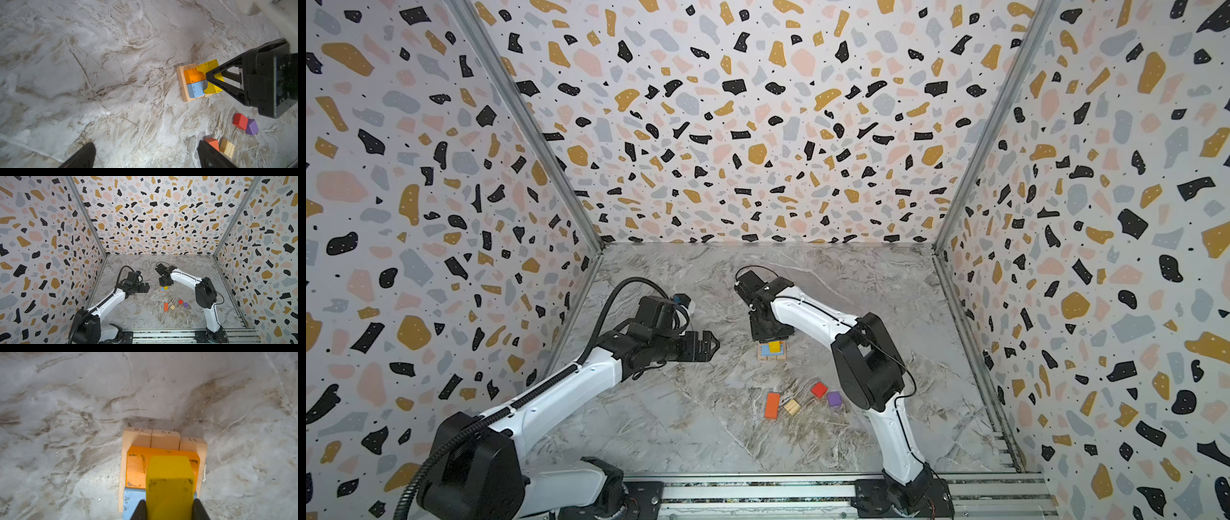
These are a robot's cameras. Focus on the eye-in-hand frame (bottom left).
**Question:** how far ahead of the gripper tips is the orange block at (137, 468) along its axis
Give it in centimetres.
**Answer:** About 2.7 cm

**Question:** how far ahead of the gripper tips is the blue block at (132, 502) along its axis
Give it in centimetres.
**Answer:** About 2.0 cm

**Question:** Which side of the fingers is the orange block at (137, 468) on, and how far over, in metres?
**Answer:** 0.024 m left

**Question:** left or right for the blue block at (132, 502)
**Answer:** Left

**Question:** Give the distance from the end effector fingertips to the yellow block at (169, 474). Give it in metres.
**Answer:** About 0.024 m

